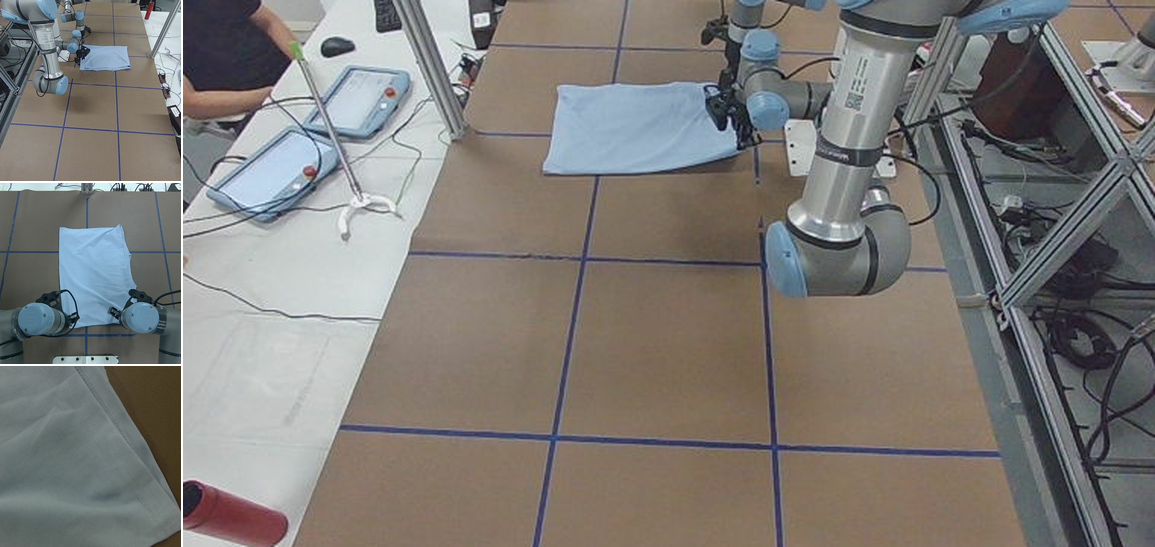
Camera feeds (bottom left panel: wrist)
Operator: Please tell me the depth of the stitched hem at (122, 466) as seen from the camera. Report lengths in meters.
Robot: 0.172 m
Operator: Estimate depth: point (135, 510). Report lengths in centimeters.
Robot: 17.0 cm
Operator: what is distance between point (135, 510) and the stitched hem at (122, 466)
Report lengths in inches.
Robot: 1.5 in
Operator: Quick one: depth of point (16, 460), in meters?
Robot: 0.173 m
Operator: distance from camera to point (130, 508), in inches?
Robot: 6.7 in
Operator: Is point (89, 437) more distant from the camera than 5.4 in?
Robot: Yep
